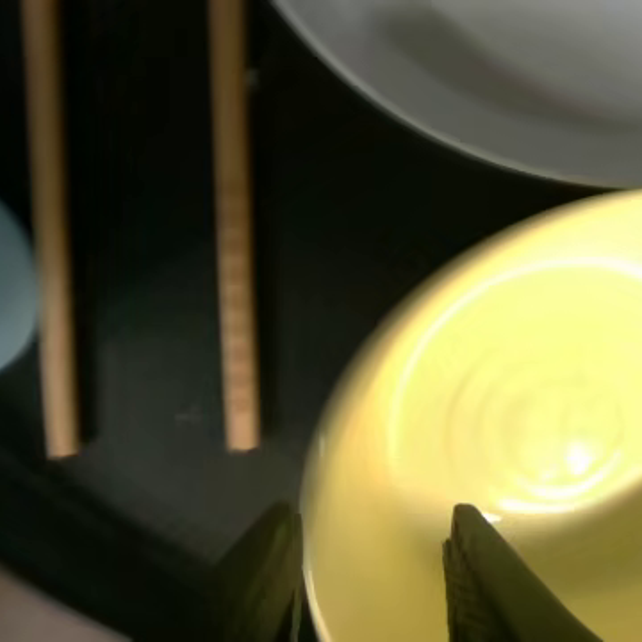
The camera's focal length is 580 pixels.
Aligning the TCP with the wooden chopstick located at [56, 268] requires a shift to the left.
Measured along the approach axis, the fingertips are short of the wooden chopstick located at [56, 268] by 0.075m.
